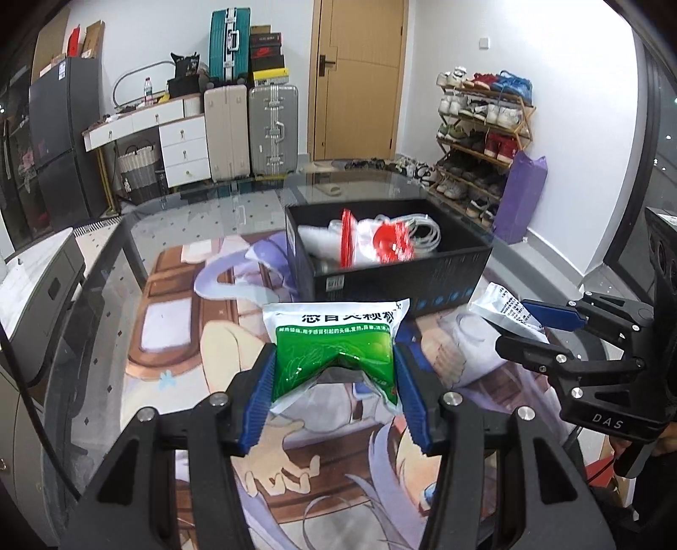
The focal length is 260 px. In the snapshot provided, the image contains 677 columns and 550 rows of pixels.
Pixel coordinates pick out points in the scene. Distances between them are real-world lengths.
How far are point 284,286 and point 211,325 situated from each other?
87 millimetres

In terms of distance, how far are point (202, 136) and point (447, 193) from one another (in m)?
1.79

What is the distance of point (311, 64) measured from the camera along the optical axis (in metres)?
1.66

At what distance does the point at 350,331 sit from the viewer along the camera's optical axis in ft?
0.39

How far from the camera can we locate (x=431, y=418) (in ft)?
0.23

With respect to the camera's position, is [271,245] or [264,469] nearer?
[264,469]

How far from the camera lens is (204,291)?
0.835ft

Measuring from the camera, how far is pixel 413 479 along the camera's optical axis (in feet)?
0.42

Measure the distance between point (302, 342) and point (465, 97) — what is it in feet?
6.30

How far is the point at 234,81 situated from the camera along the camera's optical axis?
50.16 inches

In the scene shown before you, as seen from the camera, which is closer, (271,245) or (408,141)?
(271,245)

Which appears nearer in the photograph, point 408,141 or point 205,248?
point 205,248

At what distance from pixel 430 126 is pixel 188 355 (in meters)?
2.49

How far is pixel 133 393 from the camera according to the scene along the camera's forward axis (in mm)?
152

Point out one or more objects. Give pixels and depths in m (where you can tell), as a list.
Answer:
- white dresser [181,143]: 1.376 m
- shoe rack [482,127]
- printed mat [181,330]: 0.212 m
- glass table [106,262]
- open black box [380,281]: 0.193 m
- purple bag [520,199]: 1.125 m

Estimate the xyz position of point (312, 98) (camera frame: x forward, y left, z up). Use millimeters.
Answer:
(1888, 221, 1620)

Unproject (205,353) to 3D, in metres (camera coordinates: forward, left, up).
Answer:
(0.196, 0.113, -0.062)

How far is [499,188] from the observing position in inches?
50.88
